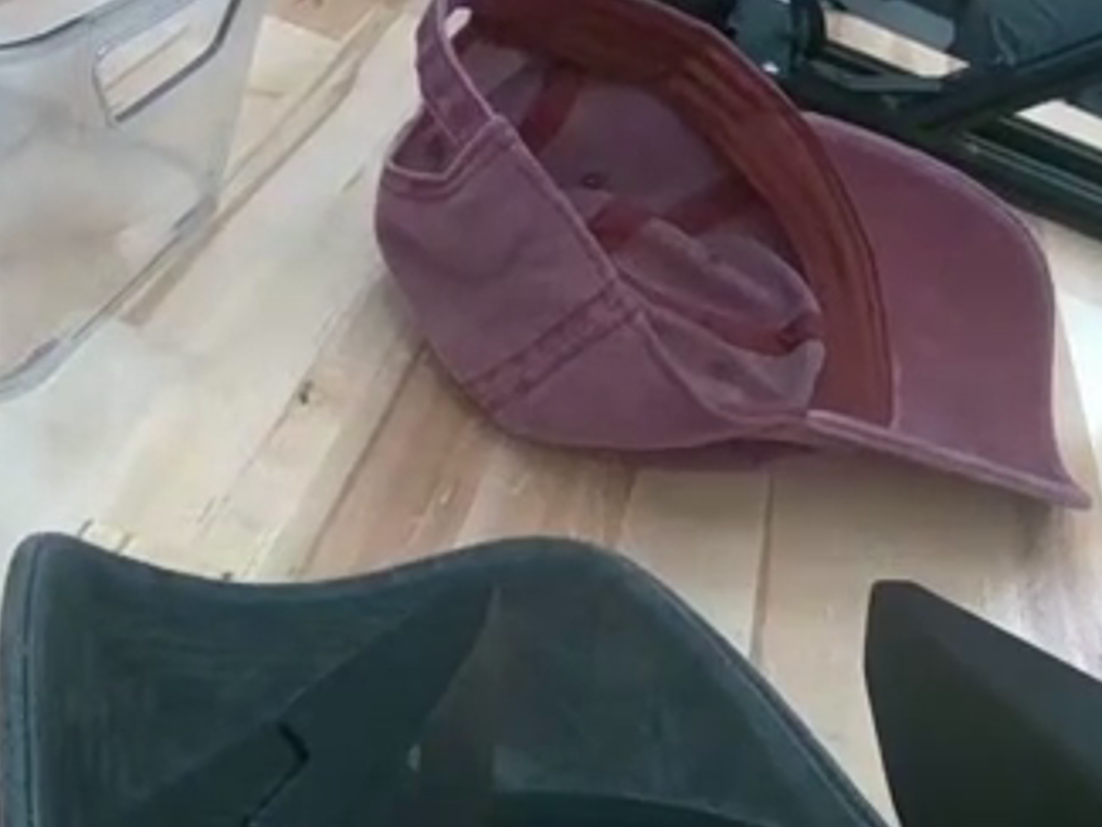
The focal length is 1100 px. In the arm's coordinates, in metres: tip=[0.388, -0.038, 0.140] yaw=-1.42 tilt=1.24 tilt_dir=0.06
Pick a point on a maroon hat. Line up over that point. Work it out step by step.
Maroon hat: at (700, 269)
Where the gripper would land: below the picture
Gap right in the picture: about 0.067 m
Gap up in the picture: about 0.304 m
Picture right, in the arm's axes = (cos(yaw), sin(yaw)) = (cos(-1.42), sin(-1.42)) = (0.150, -0.989)
Picture up, in the arm's axes = (-sin(yaw), cos(yaw)) = (0.989, 0.150)
Move = gap right * picture right + gap up * picture up = 0.067 * (0.150, -0.989) + 0.304 * (0.989, 0.150) = (0.311, -0.021) m
Goal = tip + move = (0.388, -0.038) + (0.311, -0.021) = (0.699, -0.059) m
Length of the move = sqrt(0.311^2 + (-0.021)^2) = 0.312 m
Lined up before moving (within 0.02 m)? 0.312 >= 0.02, so no
